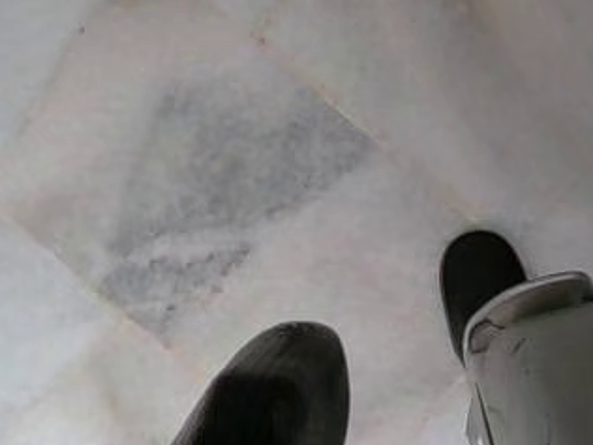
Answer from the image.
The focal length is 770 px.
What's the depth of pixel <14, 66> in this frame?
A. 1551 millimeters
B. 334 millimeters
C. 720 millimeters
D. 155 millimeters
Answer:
C.
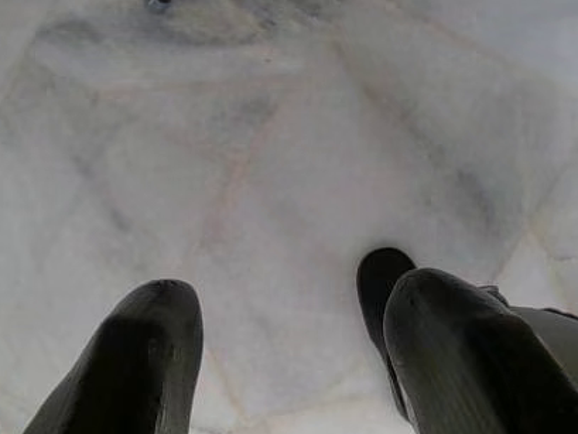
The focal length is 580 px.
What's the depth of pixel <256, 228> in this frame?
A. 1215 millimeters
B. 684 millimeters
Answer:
B.
